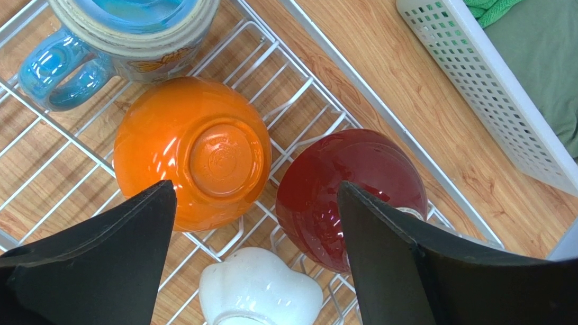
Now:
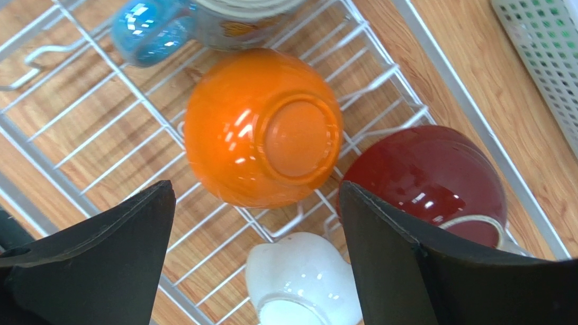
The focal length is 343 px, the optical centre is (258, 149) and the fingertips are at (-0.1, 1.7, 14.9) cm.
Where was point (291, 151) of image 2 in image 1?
[220, 172]
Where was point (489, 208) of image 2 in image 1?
[408, 199]
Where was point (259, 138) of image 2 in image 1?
[185, 165]
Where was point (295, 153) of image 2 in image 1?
[224, 174]
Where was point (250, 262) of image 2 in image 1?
[202, 284]
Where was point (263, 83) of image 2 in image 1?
[186, 111]
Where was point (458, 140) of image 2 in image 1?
[377, 141]
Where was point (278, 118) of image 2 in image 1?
[200, 144]
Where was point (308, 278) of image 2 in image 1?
[257, 291]
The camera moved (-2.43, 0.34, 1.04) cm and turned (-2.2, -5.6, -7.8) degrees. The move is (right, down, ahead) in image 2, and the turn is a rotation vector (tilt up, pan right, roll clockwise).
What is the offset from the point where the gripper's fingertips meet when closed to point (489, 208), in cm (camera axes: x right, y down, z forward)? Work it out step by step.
Match in image 1: (408, 199)
Lens distortion: small
Corrected for the turn = (408, 199) rotated by (2.2, 5.6, 7.8) degrees = (441, 211)
Parallax in x = 441 - 489 = -48 px
Pixels from centre = 441 - 258 = 183 px
Depth = (focal length * move right - pixels from centre * move ahead) / parallax = (343 * (-2.43) - 183 * 1.04) / (-48) = (-833.49 - 190.32) / (-48) = -1023.81 / (-48) = 21.3 cm
Right of the camera ≈ 14.6 cm
Down from the camera ≈ 3.7 cm
From the fingertips = (right, down, depth) - fingertips = (14.6, 3.7, 21.3) - (-0.1, 1.7, 14.9) = (14.7, 2.0, 6.4) cm
Would the fingertips close on that exact spot? no
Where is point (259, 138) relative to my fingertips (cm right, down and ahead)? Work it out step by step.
Match in image 1: (185, 165)
Lens distortion: small
Corrected for the turn = (185, 165) rotated by (2.2, 5.6, 7.8) degrees = (219, 144)
Parallax in x = 219 - 259 = -40 px
Pixels from centre = 219 - 258 = -39 px
Depth = (focal length * move right - pixels from centre * move ahead) / parallax = (343 * (-2.43) - (-39) * 1.04) / (-40) = (-833.49 - (-40.56)) / (-40) = -792.93 / (-40) = 19.8 cm
Right of the camera = (x - centre x) * depth / focal length = (259 - 258) * 19.8 / 343 = 0.1 cm
Down from the camera = (y - centre y) * depth / focal length = (138 - 149) * 19.8 / 343 = -0.6 cm
From the fingertips = (right, down, depth) - fingertips = (0.1, -0.6, 19.8) - (-0.1, 1.7, 14.9) = (0.2, -2.3, 4.9) cm
Would the fingertips close on that exact spot? no
